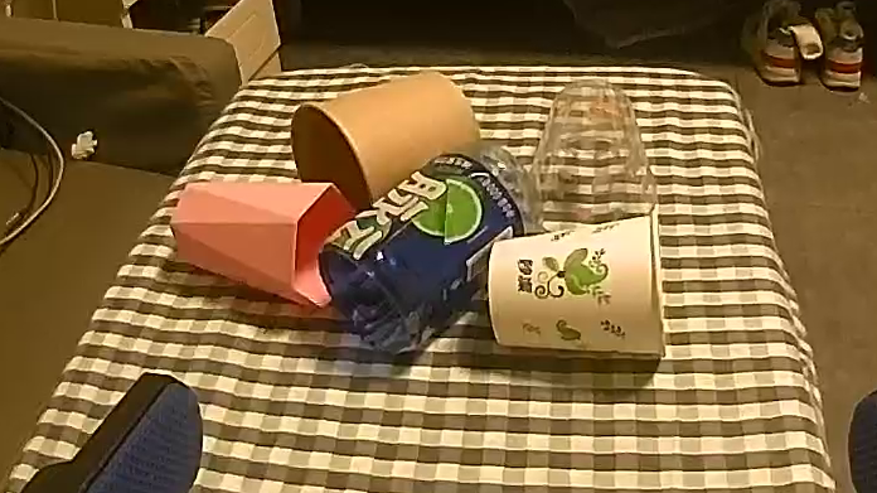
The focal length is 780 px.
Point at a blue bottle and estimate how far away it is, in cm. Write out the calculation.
Location: (401, 271)
Edges: (388, 191), (474, 295)
Size in the image = sqrt((474 - 388)^2 + (295 - 191)^2) = 135 px
True size: about 6.8 cm
Depth = focal length * true size / size in the image = 780 * 6.8 / 135 = 39.3 cm
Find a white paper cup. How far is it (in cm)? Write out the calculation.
Location: (576, 289)
Edges: (488, 293), (659, 284)
Size in the image = sqrt((659 - 488)^2 + (293 - 284)^2) = 171 px
True size: about 8.0 cm
Depth = focal length * true size / size in the image = 780 * 8.0 / 171 = 36.5 cm
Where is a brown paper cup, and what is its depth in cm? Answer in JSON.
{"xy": [366, 140], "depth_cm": 41.1}
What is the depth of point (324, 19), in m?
1.82
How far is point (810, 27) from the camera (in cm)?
151.0
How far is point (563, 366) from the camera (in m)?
0.38
